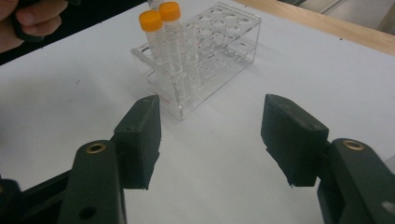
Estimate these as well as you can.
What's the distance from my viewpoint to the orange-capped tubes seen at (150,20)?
185 millimetres.
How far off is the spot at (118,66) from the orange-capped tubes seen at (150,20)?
180 millimetres.
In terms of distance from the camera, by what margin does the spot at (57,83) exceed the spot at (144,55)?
90 millimetres.
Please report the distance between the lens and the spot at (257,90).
283 millimetres.
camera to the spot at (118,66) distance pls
340 millimetres.
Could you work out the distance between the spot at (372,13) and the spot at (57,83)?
2279 millimetres.
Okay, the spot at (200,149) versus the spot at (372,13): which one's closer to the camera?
The spot at (200,149).
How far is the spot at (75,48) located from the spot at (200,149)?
321 millimetres.
